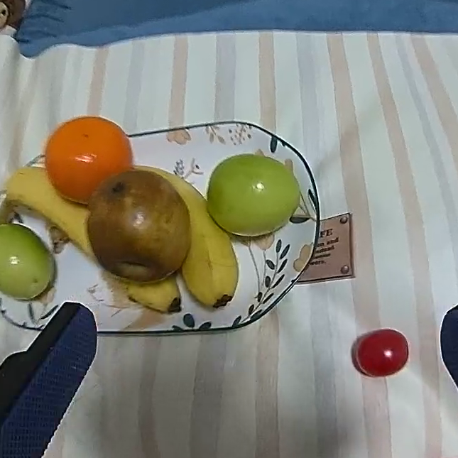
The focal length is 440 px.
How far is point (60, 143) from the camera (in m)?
0.269
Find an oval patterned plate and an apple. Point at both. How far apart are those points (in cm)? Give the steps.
Oval patterned plate: at (271, 260), depth ≈ 29.0 cm
Apple: at (252, 190), depth ≈ 27.4 cm
Difference in the image plane ≈ 4.9 cm
Depth difference = 29.0 - 27.4 = 1.6 cm
Distance = √(difference in the image plane² + depth difference²) = √(4.9² + 1.6²) = 5.2 cm
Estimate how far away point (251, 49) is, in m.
0.387
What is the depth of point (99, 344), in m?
0.276
